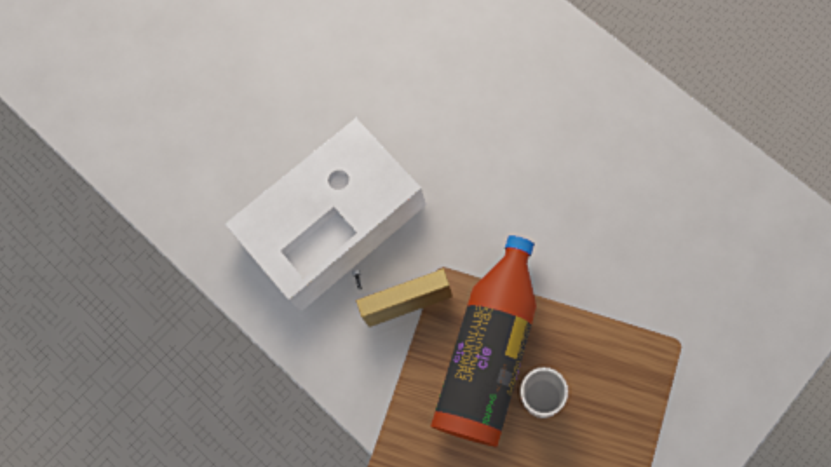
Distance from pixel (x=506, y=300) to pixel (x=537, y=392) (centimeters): 11.2
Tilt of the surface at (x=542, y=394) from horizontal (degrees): 0
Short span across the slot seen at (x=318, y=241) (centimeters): 4.0
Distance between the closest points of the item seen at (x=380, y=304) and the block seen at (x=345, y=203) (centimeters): 4.6
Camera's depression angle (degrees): 73
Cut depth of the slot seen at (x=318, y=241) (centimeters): 2.3
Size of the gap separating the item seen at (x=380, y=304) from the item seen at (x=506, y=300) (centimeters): 2.1
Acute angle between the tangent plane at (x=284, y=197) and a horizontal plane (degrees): 0
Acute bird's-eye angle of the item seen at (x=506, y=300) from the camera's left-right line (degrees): 72
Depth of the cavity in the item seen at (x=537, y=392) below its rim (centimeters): 5.9
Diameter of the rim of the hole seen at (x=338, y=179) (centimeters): 2.3
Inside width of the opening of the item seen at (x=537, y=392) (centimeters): 4.2
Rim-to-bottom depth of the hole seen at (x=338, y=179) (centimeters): 1.6
